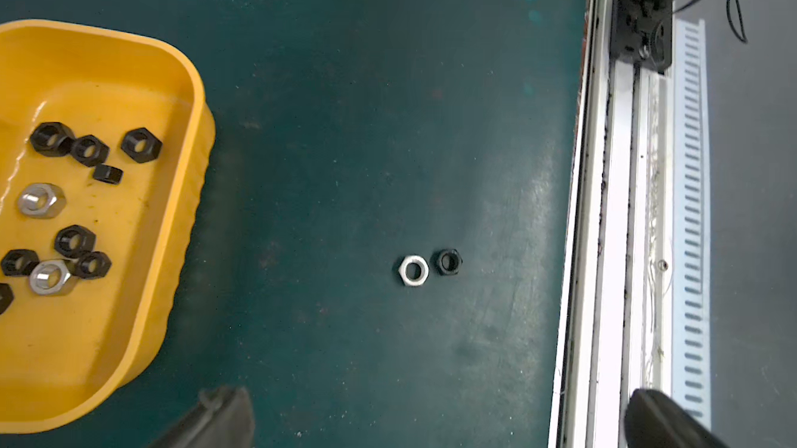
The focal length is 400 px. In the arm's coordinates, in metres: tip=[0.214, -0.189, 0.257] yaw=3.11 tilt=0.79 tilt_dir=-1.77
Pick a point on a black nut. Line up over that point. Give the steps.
Black nut: at (140, 143)
Spot straight below the gripper: (388, 347)
Offset right in the image ≈ -0.211 m
Offset up in the image ≈ 0.151 m
Image right, in the arm's axes = (cos(yaw), sin(yaw)) = (cos(3.11), sin(3.11)) = (-1.000, 0.032)
Image up, in the arm's axes = (-sin(yaw), cos(yaw)) = (-0.032, -1.000)
Move = offset right · image right + offset up · image up = -0.211 · (-1.000, 0.032) + 0.151 · (-0.032, -1.000) = (0.206, -0.158) m
Goal = tip + move = (0.214, -0.189) + (0.206, -0.158) = (0.420, -0.347) m
Distance to move = √(0.206² + (-0.158)²) = 0.260 m
Lined up before moving (within 0.02 m)? 0.260 ≥ 0.02, so no
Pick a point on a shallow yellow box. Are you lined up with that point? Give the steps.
Shallow yellow box: at (17, 371)
Spot straight below the gripper: (388, 347)
Offset right in the image ≈ -0.258 m
Offset up in the image ≈ -0.013 m
Image right, in the arm's axes = (cos(yaw), sin(yaw)) = (cos(3.11), sin(3.11)) = (-1.000, 0.032)
Image up, in the arm's axes = (-sin(yaw), cos(yaw)) = (-0.032, -1.000)
Move = offset right · image right + offset up · image up = -0.258 · (-1.000, 0.032) + (-0.013) · (-0.032, -1.000) = (0.258, 0.005) m
Goal = tip + move = (0.214, -0.189) + (0.258, 0.005) = (0.472, -0.184) m
Distance to move = √(0.258² + 0.005²) = 0.258 m
Lined up (within 0.02 m)? 0.258 ≥ 0.02, so no
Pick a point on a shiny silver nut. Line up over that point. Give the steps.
Shiny silver nut: at (415, 269)
Spot straight below the gripper: (388, 347)
Offset right in the image ≈ 0.021 m
Offset up in the image ≈ 0.060 m
Image right, in the arm's axes = (cos(yaw), sin(yaw)) = (cos(3.11), sin(3.11)) = (-1.000, 0.032)
Image up, in the arm's axes = (-sin(yaw), cos(yaw)) = (-0.032, -1.000)
Move = offset right · image right + offset up · image up = 0.021 · (-1.000, 0.032) + 0.060 · (-0.032, -1.000) = (-0.023, -0.059) m
Goal = tip + move = (0.214, -0.189) + (-0.023, -0.059) = (0.191, -0.248) m
Distance to move = √((-0.023)² + (-0.059)²) = 0.063 m
Lined up before moving (within 0.02 m)? 0.063 ≥ 0.02, so no
